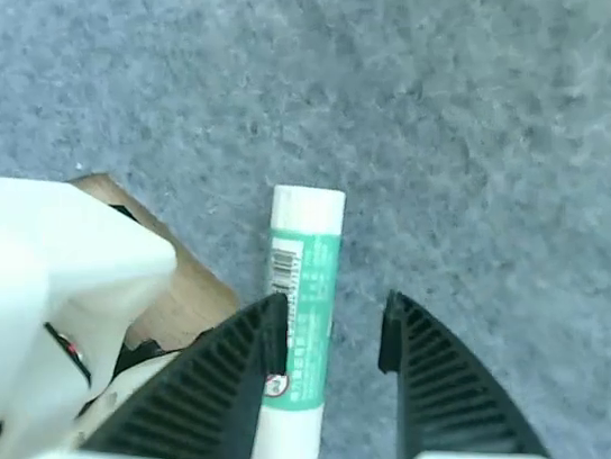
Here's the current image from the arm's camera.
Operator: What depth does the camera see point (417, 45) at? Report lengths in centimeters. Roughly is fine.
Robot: 15 centimeters
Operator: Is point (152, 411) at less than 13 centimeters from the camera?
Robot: yes
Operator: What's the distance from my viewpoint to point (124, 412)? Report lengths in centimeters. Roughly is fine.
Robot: 9 centimeters
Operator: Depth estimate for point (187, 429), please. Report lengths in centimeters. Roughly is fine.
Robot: 9 centimeters
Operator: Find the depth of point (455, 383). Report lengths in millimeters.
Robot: 96 millimeters
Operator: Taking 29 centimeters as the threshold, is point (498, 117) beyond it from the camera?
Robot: no
